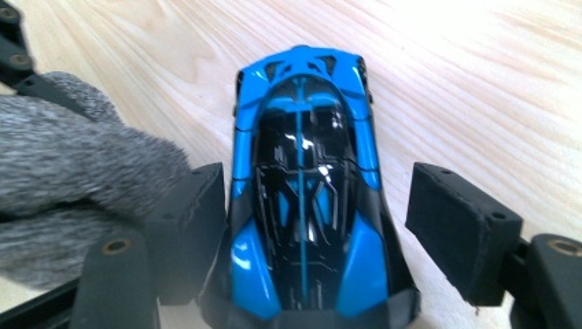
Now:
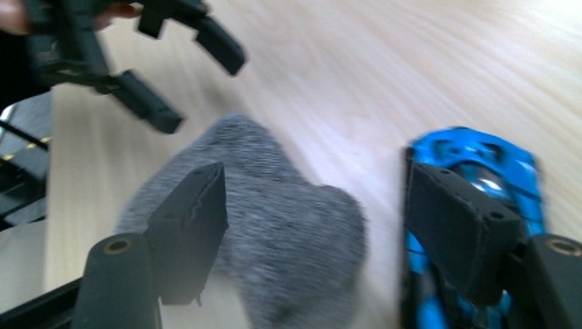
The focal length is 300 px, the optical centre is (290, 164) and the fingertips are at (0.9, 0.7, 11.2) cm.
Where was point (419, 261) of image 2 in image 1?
[239, 187]
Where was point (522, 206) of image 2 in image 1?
[352, 108]
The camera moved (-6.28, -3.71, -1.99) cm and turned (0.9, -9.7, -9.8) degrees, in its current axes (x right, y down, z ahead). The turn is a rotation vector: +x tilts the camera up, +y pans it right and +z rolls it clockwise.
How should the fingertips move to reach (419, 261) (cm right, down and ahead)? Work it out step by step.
Match in image 1: (239, 187)
Lens distortion: small
Without the rotation = (239, 187) rotated by (-0.9, 9.7, 9.8) degrees = (286, 187)
Parallax in x = 286 - 419 = -133 px
Pixels from centre = 286 - 290 = -4 px
Depth = (focal length * move right - pixels from centre * move ahead) / parallax = (300 * (-6.28) - (-4) * (-1.99)) / (-133) = (-1884 - 7.96) / (-133) = -1891.96 / (-133) = 14.2 cm
Right of the camera = (x - centre x) * depth / focal length = (419 - 290) * 14.2 / 300 = 6.1 cm
Down from the camera = (y - centre y) * depth / focal length = (261 - 164) * 14.2 / 300 = 4.6 cm
From the fingertips = (right, down, depth) - fingertips = (6.1, 4.6, 14.2) - (0.9, 0.7, 11.2) = (5.2, 3.9, 3.0) cm
Between the fingers? no
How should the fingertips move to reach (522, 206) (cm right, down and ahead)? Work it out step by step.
Match in image 1: (352, 108)
Lens distortion: small
Without the rotation = (352, 108) rotated by (-0.9, 9.7, 9.8) degrees = (416, 126)
Parallax in x = 416 - 522 = -106 px
Pixels from centre = 416 - 290 = 126 px
Depth = (focal length * move right - pixels from centre * move ahead) / parallax = (300 * (-6.28) - 126 * (-1.99)) / (-106) = (-1884 - (-250.74)) / (-106) = -1633.26 / (-106) = 15.4 cm
Right of the camera ≈ 12.1 cm
Down from the camera ≈ 2.2 cm
From the fingertips = (right, down, depth) - fingertips = (12.1, 2.2, 15.4) - (0.9, 0.7, 11.2) = (11.2, 1.5, 4.2) cm
Between the fingers? no
